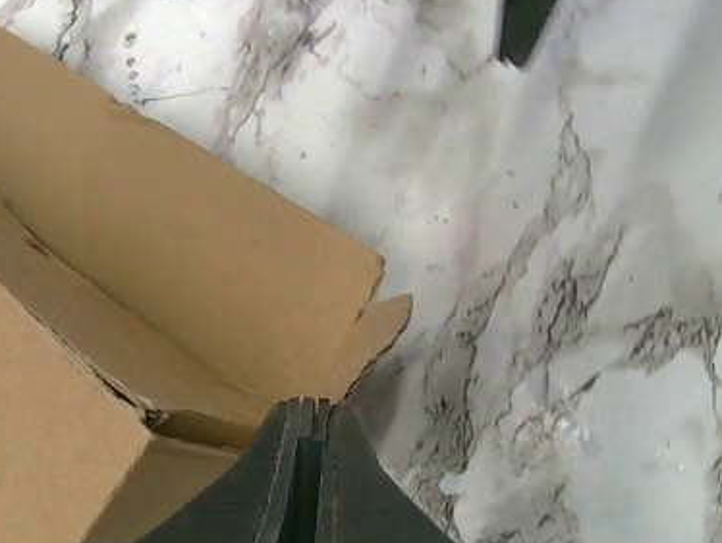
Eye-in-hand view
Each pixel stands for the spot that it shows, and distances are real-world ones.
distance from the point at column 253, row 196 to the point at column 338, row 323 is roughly 53 mm
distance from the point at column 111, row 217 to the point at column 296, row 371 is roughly 91 mm
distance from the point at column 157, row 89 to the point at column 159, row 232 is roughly 82 mm
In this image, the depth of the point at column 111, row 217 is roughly 261 mm.
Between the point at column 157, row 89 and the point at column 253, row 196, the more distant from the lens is the point at column 157, row 89.
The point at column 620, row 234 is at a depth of 216 mm.
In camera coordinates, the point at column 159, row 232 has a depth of 252 mm.
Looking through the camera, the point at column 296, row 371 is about 223 mm away.
